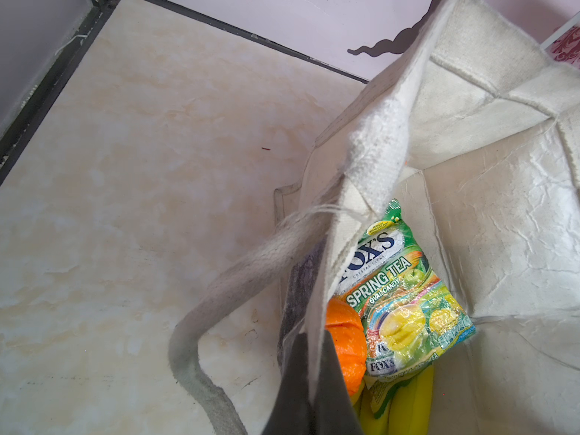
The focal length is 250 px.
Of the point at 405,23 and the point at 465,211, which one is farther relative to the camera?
the point at 405,23

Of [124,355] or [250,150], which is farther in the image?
[250,150]

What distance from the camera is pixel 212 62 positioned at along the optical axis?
1.401ft

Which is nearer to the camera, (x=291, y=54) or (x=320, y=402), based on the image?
(x=320, y=402)

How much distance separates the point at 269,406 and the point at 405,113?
1.002 feet

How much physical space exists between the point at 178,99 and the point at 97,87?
0.330ft

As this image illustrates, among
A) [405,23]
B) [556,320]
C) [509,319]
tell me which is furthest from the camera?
[405,23]

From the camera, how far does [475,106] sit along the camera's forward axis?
0.488 ft

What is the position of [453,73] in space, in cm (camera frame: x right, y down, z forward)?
(9.1, -7.4, 12.7)

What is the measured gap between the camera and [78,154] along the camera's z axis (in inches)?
12.67

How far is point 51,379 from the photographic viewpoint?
249mm

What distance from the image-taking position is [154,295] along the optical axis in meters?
0.29

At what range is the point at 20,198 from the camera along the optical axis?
291 mm

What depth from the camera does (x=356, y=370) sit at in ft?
0.61

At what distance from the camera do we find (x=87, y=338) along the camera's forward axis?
26.5cm

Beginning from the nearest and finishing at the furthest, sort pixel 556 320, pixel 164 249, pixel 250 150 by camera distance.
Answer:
pixel 556 320 → pixel 164 249 → pixel 250 150

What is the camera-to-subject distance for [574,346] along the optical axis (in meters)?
0.19

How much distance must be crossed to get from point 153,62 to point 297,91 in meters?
0.23

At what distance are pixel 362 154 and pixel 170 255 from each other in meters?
0.28

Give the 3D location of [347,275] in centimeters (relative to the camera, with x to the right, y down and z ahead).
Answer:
(5.9, 5.4, 24.7)

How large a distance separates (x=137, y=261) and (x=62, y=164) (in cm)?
14.2

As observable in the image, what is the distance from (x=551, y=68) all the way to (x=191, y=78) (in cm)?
43.4

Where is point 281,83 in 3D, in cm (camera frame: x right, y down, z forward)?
(-1.4, -23.3, 45.4)
